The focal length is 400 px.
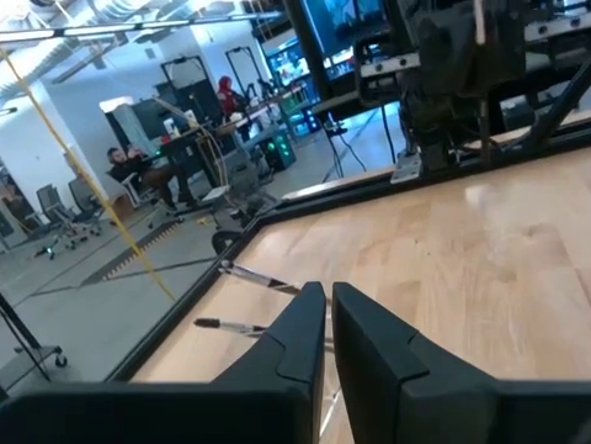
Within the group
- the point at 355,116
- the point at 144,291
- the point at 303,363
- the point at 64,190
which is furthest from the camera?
the point at 64,190

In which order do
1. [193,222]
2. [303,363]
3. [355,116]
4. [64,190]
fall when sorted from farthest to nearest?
[64,190], [193,222], [355,116], [303,363]

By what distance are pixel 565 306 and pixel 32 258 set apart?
5952 millimetres

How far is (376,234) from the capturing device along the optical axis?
60.3 cm

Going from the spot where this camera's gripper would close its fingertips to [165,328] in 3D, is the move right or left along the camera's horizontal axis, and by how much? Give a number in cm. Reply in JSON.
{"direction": "left", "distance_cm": 19.9}

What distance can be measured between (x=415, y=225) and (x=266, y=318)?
0.252 metres

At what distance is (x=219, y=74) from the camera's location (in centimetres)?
542.9

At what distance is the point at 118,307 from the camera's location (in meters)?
3.156

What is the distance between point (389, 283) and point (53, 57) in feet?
18.759

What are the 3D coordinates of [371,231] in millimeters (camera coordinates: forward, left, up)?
(624, -117, -15)

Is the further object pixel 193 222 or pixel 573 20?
pixel 193 222

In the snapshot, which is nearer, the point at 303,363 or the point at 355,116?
the point at 303,363

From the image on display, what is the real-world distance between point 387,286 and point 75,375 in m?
2.584

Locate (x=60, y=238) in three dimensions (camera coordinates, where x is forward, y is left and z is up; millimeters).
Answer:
(5220, 3133, -224)

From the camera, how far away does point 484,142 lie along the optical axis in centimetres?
61.7

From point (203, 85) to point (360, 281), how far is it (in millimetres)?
5268

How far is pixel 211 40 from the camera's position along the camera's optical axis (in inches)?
212.36

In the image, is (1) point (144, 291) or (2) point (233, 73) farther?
(2) point (233, 73)

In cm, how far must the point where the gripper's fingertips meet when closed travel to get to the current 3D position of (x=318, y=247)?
53.7

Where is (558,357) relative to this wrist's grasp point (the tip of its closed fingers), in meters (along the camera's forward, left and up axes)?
(0.186, -0.187, -0.079)

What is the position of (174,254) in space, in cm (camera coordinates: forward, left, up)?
(386.4, 118.4, -32.0)

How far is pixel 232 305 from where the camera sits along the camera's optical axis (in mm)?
584

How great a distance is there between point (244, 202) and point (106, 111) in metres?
3.036

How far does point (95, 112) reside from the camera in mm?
5115

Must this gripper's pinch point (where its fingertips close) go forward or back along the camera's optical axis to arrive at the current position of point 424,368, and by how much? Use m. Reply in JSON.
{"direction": "back", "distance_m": 0.049}

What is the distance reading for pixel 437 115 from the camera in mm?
643

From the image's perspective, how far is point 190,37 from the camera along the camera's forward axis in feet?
17.587
